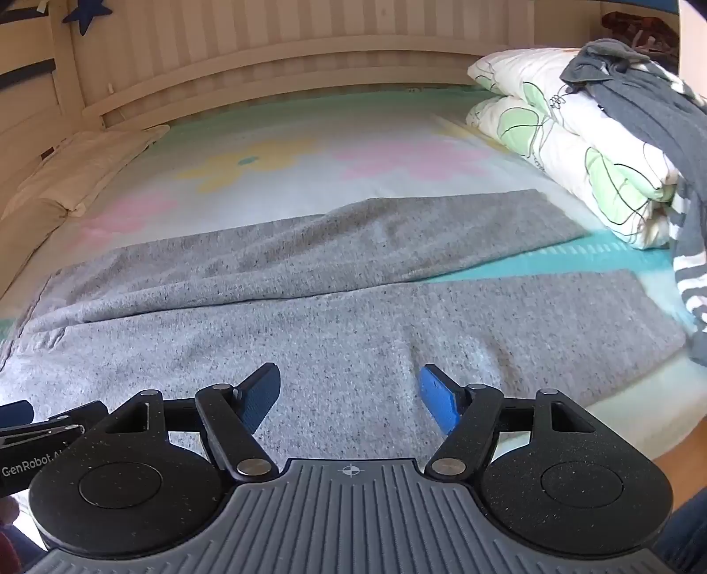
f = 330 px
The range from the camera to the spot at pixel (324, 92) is 1.077 m.
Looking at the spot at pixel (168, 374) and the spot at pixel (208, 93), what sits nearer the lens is the spot at pixel (168, 374).
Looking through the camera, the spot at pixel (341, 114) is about 0.862 m away.
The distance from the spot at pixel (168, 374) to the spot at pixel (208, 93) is 1.186 m.
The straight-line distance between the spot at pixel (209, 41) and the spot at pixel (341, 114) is 0.641 m.
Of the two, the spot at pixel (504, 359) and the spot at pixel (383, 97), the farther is the spot at pixel (383, 97).
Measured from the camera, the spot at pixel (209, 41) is 0.870 m away.
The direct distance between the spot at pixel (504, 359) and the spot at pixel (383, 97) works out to 1.089 m.
